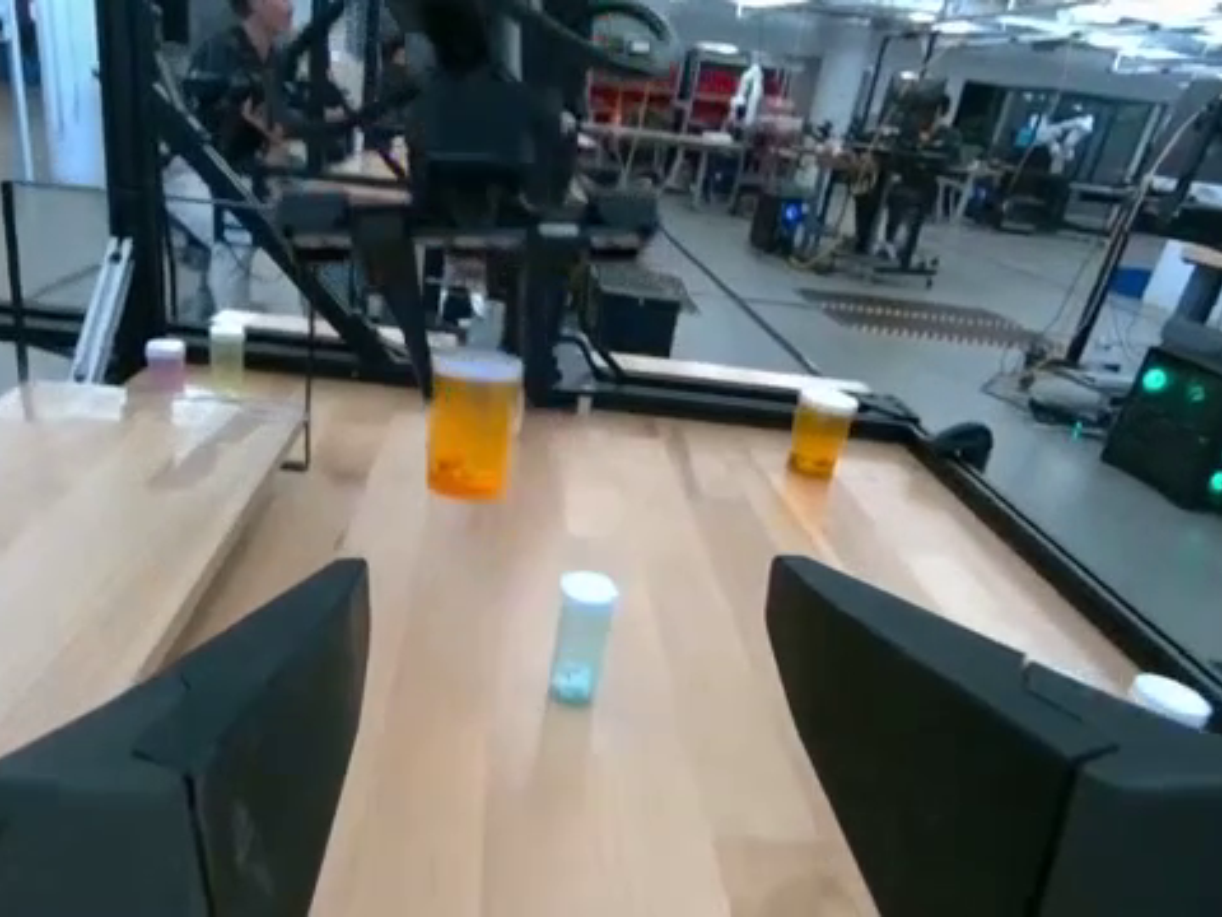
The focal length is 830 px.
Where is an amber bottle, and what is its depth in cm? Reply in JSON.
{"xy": [474, 424], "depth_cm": 39.3}
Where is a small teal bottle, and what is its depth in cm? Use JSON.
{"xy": [581, 638], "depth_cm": 38.7}
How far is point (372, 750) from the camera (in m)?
0.358
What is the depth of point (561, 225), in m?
0.396
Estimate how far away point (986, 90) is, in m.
4.416
